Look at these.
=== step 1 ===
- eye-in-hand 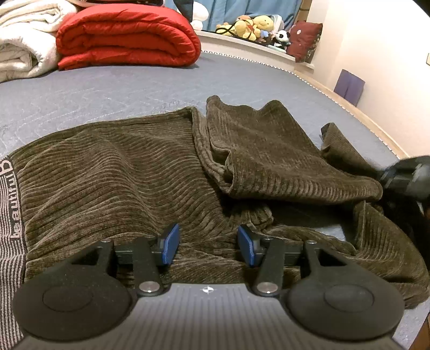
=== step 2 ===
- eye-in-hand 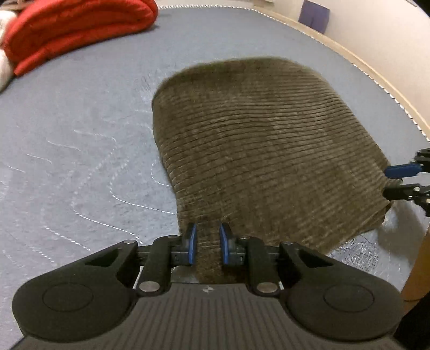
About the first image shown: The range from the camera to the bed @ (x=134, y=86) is 46 centimetres.
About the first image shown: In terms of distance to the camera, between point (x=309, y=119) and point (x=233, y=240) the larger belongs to point (x=309, y=119).
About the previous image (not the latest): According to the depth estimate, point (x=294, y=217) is 20 centimetres from the camera.
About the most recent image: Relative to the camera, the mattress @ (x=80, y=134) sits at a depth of 24 centimetres.
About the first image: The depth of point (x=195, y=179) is 20 centimetres.
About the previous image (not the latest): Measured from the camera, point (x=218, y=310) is 5 centimetres away.
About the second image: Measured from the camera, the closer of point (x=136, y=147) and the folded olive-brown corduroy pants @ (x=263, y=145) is the folded olive-brown corduroy pants @ (x=263, y=145).
